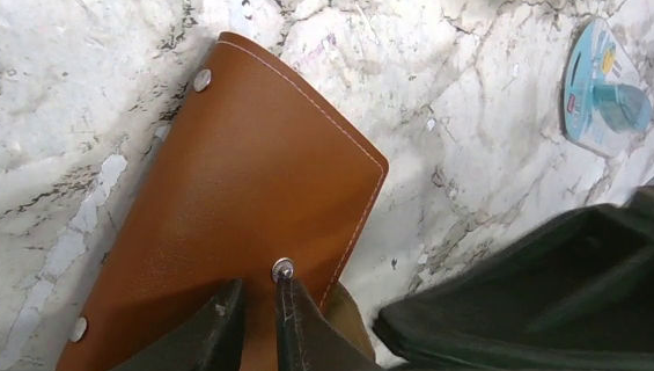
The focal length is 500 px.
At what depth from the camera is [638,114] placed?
1.332 feet

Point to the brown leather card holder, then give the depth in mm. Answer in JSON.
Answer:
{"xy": [251, 174], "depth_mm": 143}

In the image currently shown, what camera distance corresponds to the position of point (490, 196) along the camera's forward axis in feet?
0.972

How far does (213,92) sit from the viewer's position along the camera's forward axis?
0.134 meters

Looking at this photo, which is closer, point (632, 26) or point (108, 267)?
point (108, 267)

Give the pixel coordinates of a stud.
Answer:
(281, 270)

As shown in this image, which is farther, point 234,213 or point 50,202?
point 234,213

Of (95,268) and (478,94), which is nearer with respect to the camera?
(95,268)

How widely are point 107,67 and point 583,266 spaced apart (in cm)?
14.6

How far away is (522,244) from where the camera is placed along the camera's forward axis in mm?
156

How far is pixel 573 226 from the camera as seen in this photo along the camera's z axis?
0.162 metres

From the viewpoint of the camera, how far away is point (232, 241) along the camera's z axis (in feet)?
0.469

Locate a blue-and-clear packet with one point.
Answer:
[603,86]

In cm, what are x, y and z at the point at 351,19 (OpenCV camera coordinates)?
(0.8, -5.9, 18.5)

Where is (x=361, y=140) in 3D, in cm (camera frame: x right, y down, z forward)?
(1.1, -1.4, 16.5)

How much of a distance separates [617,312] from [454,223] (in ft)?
0.439

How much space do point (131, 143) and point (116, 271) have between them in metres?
0.034

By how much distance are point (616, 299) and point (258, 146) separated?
109 millimetres

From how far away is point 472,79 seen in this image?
0.257 metres

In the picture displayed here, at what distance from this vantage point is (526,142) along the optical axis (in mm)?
318
